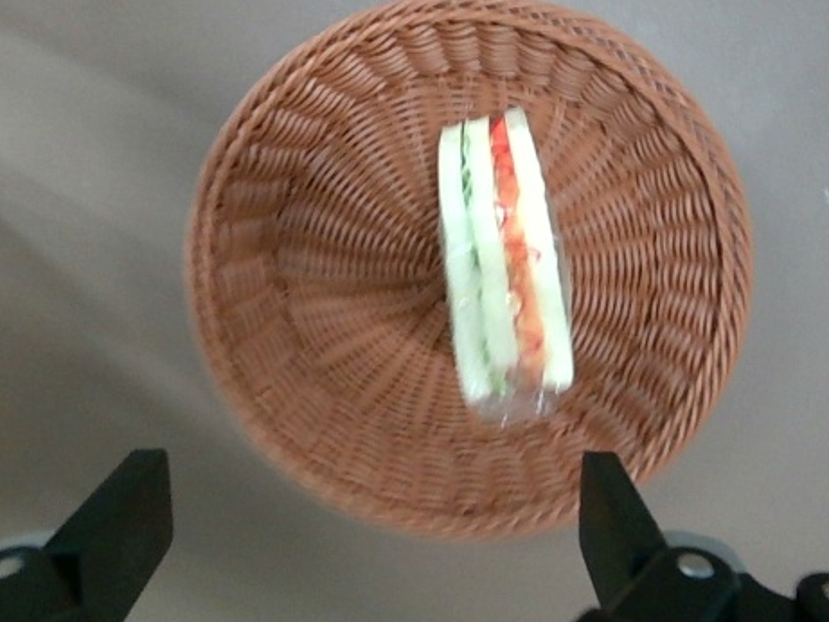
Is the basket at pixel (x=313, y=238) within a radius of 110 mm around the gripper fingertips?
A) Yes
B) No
B
